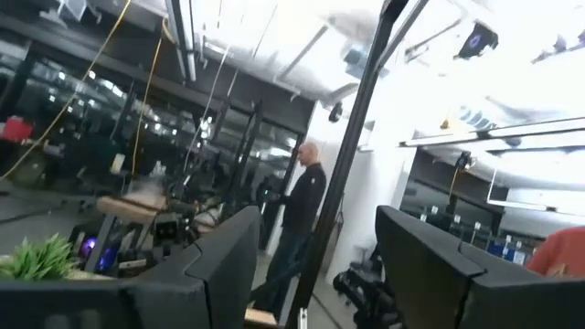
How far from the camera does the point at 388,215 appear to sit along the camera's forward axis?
9.7 cm

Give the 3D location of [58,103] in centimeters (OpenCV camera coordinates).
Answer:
(-351.5, -95.4, 434.6)

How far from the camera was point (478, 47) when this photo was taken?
243.6 cm

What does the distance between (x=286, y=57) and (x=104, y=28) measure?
2926 mm

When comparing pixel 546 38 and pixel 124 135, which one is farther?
pixel 124 135

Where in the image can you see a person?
[297,219]

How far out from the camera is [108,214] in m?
1.88

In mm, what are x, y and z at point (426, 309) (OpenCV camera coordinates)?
(34, 37, 76)

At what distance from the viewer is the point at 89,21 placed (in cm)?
456.6

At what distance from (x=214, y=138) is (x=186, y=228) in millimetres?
4389

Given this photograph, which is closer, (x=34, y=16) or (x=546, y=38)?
(x=546, y=38)

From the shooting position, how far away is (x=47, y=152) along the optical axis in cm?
424.7

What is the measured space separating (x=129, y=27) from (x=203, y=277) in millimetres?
5839

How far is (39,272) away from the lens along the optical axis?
1.790ft

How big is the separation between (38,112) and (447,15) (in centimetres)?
538.1

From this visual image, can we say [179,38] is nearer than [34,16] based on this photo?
Yes

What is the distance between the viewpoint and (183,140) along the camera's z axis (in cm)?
477.8

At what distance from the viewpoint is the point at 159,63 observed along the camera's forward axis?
4.80 meters
